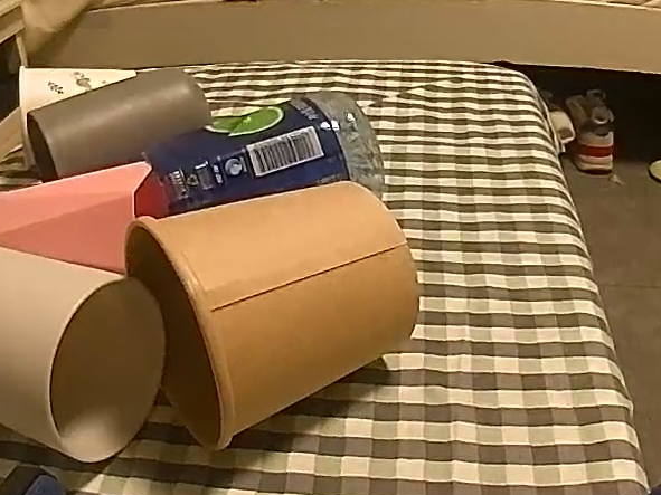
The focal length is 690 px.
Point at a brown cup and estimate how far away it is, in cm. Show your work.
Position in the image: (280, 295)
Opposite edges: (249, 200), (310, 394)
Apparent size = sqrt((310 - 249)^2 + (394 - 200)^2) = 203 px
Actual size ≈ 7.0 cm
Distance = focal length * actual size / apparent size = 690 * 7.0 / 203 = 23.8 cm
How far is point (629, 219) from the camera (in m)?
1.26
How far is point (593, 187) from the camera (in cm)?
136.3
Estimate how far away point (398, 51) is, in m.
1.26
